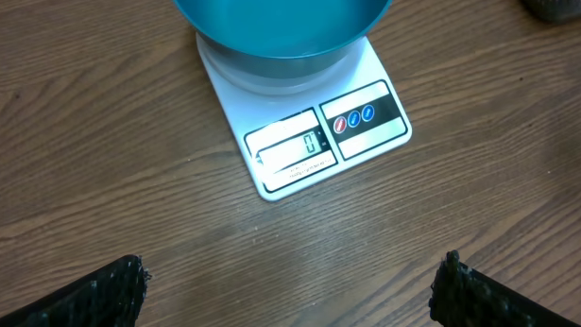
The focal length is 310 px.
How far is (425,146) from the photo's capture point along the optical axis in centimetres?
29.3

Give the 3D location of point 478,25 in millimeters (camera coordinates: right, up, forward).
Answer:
(204, 150, 327)

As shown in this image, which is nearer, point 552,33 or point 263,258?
point 263,258

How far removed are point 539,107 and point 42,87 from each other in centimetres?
49.2

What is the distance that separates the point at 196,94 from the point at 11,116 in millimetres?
169

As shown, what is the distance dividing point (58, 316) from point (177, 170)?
0.733 ft

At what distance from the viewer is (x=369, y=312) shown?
0.845 feet

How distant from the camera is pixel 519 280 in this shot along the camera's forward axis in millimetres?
268

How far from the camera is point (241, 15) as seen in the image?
27.0cm

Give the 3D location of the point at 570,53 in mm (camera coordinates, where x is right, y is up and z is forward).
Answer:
(301, 118, 323)

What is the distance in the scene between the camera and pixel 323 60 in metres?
0.214

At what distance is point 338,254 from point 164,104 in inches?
8.37

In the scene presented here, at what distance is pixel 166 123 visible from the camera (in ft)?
0.947

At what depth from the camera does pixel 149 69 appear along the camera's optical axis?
30.1cm

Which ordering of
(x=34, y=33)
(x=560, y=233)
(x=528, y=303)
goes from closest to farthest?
(x=528, y=303) < (x=560, y=233) < (x=34, y=33)

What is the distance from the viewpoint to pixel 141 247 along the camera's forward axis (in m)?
0.263

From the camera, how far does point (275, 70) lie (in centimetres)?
22.3

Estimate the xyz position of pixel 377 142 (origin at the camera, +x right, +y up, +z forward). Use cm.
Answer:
(7.8, 1.9, 27.6)

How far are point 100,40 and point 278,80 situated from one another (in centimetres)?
19.5

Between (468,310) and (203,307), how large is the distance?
225 mm

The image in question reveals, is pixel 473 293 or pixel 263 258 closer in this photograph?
pixel 473 293

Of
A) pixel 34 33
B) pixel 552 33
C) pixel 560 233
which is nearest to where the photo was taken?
pixel 560 233

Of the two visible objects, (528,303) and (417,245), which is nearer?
(528,303)
